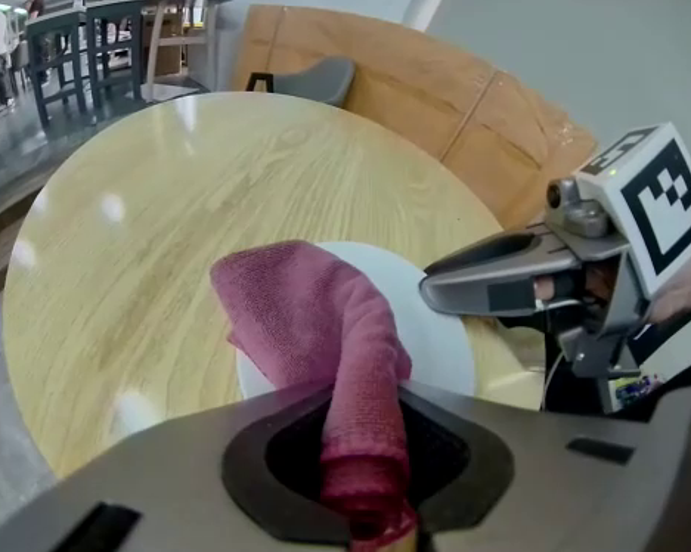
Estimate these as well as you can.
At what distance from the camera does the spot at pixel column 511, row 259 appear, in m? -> 0.120
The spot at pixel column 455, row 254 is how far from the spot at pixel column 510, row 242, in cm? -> 4.8
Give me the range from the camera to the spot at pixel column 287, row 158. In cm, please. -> 22.8
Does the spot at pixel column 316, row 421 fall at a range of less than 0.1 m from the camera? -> Yes
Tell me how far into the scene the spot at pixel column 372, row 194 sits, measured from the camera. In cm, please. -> 23.7
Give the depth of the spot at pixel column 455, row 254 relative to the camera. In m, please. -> 0.176
